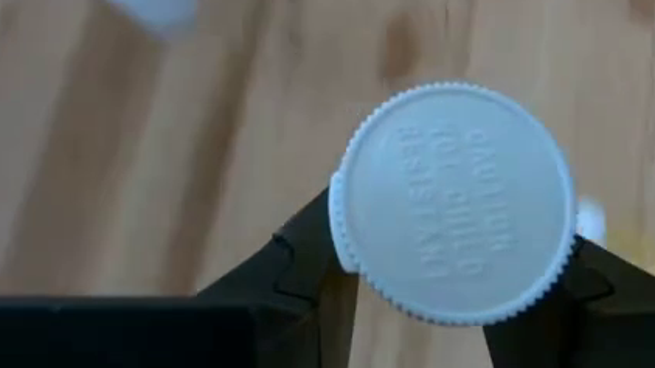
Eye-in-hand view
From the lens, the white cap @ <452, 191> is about 5.8 cm away.
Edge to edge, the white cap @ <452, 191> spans 2.8 cm.
